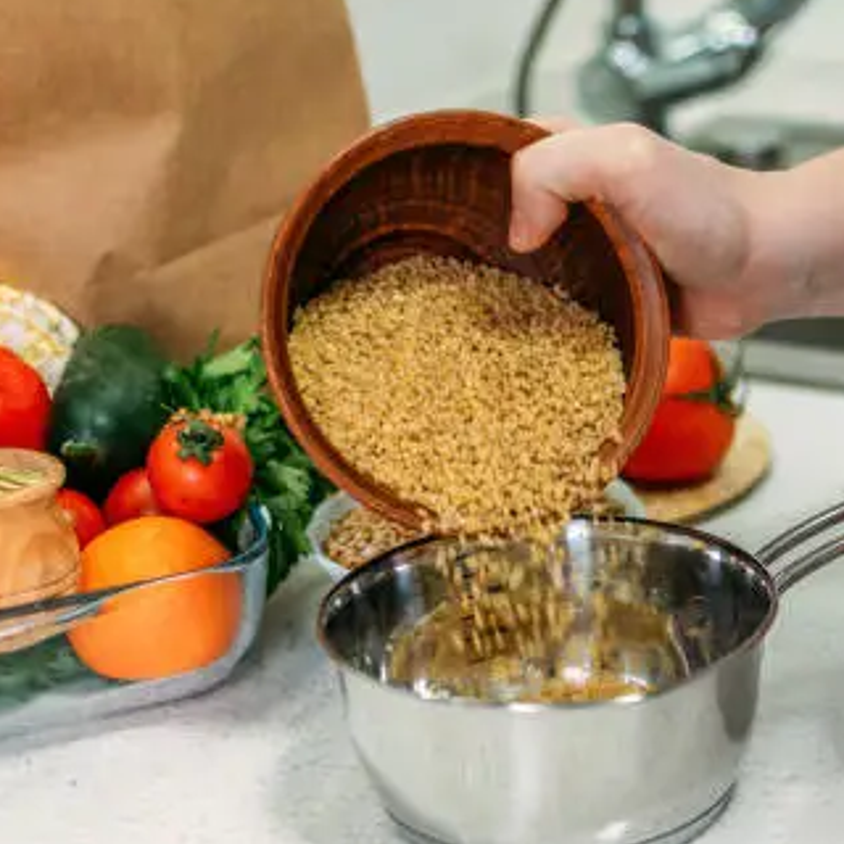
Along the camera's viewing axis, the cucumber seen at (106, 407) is 1.25 meters out.
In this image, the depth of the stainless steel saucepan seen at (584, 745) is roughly 1.06 meters.
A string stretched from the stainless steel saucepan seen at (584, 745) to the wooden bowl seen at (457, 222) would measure 0.27 meters.
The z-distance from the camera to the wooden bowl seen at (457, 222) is 1.23 meters.
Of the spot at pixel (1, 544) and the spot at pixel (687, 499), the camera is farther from the spot at pixel (687, 499).
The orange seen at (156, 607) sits 1.17 meters from the camera.
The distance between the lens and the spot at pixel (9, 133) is 1.26 meters.
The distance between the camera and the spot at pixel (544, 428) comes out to 1.20 meters.
